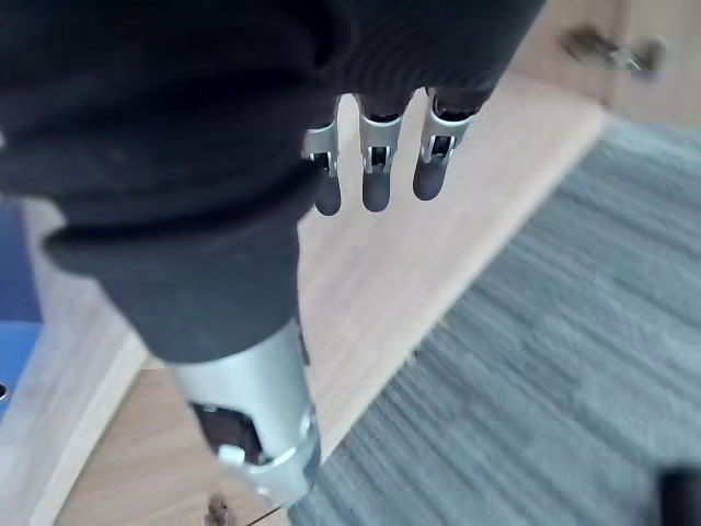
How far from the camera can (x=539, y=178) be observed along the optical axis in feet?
1.562

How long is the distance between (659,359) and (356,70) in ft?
1.760

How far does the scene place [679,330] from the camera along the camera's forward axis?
0.398 meters

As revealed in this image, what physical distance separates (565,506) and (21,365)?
0.633 m

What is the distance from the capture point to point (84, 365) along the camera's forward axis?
0.238m

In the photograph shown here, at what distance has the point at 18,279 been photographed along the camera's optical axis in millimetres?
297

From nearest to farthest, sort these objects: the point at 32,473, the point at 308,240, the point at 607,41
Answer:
the point at 32,473
the point at 607,41
the point at 308,240

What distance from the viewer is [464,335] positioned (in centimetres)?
53.7

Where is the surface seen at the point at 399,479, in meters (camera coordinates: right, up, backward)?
(0.100, -0.342, -0.560)

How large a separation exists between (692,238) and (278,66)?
22.49 inches

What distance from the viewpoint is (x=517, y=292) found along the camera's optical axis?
0.505 metres

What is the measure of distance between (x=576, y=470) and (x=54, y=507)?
1.854 ft

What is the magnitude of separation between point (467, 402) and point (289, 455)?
511mm

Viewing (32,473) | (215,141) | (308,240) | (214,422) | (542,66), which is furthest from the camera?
(308,240)

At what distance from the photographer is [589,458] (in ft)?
1.402

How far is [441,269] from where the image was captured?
514mm

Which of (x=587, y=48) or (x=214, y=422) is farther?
(x=587, y=48)

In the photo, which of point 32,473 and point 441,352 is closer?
point 32,473

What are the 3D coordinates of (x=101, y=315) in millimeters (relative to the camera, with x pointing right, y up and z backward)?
(-169, -27, -236)

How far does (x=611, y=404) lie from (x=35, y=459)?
61.7 cm

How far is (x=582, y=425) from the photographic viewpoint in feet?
1.433

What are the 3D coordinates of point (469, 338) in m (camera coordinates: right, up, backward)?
(0.208, -0.099, -0.533)

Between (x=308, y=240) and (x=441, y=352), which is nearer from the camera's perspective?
(x=441, y=352)
